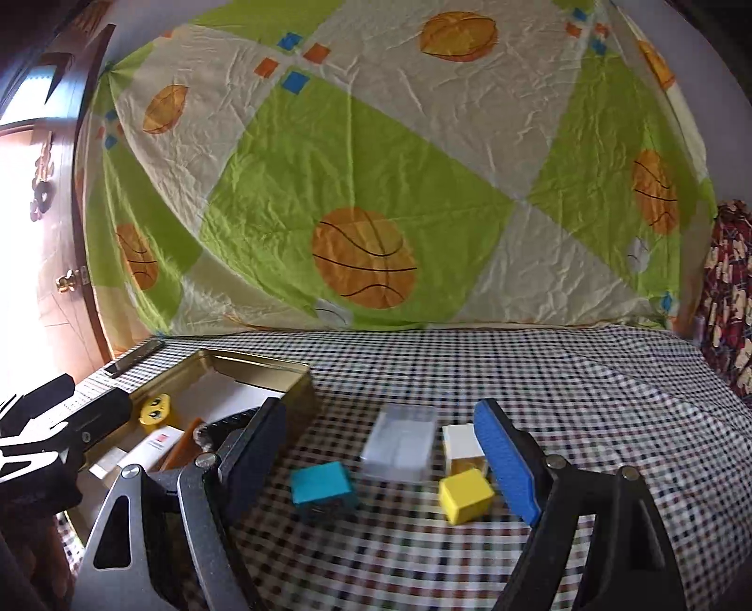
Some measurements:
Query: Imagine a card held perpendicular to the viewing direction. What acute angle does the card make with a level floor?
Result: about 72°
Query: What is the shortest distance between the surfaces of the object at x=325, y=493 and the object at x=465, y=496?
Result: about 5.8 cm
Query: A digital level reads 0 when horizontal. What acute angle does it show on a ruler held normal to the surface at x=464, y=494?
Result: about 90°
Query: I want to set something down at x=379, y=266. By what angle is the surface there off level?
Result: about 90°
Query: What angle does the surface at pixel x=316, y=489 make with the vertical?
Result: about 89°
